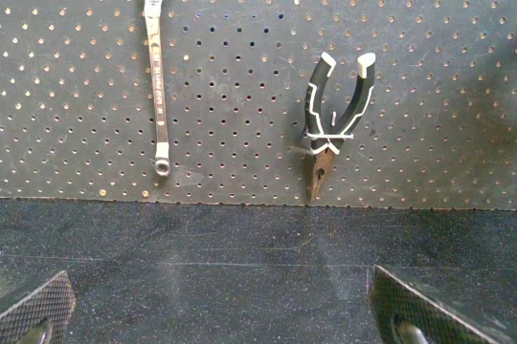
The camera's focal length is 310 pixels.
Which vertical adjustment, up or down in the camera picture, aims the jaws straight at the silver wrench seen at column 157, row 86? up
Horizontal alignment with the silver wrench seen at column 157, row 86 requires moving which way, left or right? left
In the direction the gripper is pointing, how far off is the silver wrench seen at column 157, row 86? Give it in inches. ~9.4 inches
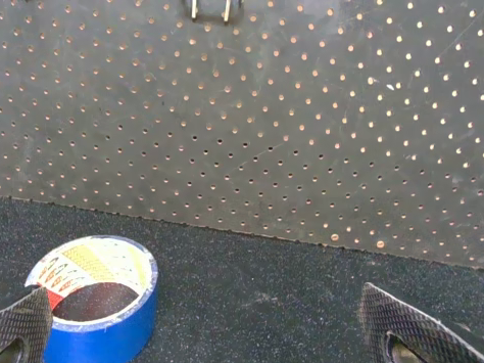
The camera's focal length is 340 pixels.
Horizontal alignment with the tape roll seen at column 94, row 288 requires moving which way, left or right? left
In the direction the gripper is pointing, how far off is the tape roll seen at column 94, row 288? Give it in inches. ~5.4 inches
